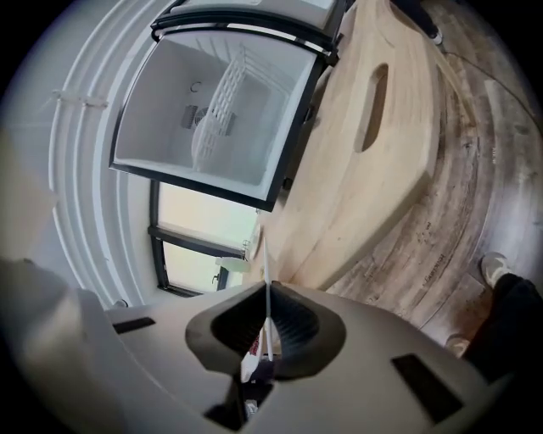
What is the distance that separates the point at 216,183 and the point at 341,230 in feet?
0.78

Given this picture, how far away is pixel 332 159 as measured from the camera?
14.2 cm

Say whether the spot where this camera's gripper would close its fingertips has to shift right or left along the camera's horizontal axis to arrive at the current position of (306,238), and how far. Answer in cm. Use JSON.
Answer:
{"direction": "right", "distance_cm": 5.1}

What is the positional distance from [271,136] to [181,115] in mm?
387

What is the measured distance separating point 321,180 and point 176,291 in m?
2.06

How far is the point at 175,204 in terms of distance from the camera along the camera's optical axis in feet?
3.49

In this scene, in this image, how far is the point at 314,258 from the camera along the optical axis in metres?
0.13

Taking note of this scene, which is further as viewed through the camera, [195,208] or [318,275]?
[195,208]

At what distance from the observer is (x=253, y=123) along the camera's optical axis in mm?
243

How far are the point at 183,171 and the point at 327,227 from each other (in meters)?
0.30

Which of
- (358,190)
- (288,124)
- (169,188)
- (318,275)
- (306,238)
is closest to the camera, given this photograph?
(358,190)

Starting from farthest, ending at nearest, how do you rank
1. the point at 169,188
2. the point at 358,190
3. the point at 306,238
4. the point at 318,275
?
the point at 169,188, the point at 306,238, the point at 318,275, the point at 358,190

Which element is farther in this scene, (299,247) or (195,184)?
(195,184)

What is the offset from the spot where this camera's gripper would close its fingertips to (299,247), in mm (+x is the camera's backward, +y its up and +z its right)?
(-61, 12, 44)

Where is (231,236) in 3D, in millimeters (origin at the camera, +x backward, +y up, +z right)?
(-1232, -181, -398)

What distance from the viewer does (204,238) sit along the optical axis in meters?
1.22

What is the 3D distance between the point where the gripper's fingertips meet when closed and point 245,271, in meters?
0.46

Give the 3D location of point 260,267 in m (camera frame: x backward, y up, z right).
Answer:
(-0.349, -0.141, -0.030)

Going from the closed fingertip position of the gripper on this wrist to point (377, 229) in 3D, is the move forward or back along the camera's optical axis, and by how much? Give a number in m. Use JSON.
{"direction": "back", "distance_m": 0.034}

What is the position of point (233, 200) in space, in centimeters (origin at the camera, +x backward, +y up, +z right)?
(-25.8, 3.6, -7.8)

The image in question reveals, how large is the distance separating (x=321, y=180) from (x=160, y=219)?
5.055 feet

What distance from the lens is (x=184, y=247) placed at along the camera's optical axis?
1128 millimetres

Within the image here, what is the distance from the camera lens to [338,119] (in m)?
0.14

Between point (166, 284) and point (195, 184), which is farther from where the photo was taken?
point (166, 284)

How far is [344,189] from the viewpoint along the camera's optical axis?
0.361 feet

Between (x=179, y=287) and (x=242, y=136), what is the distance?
77.20 inches

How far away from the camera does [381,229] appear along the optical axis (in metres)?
0.07
